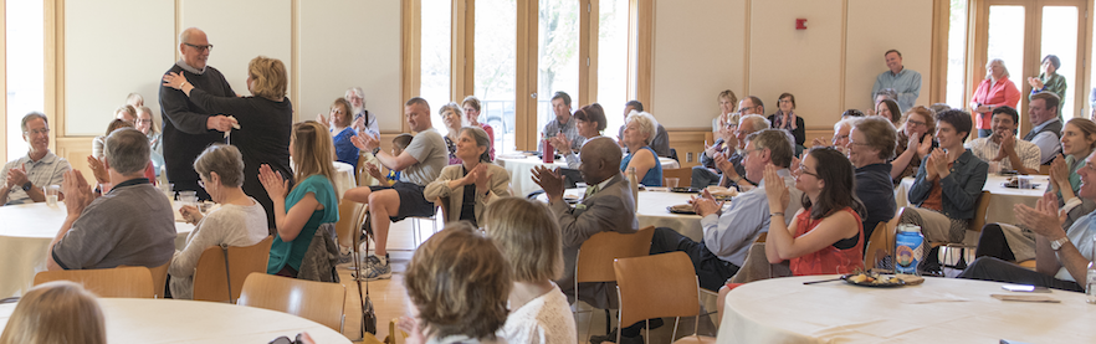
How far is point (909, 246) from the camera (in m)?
3.330
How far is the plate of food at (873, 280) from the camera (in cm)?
259.6
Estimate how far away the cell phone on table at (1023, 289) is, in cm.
252.9
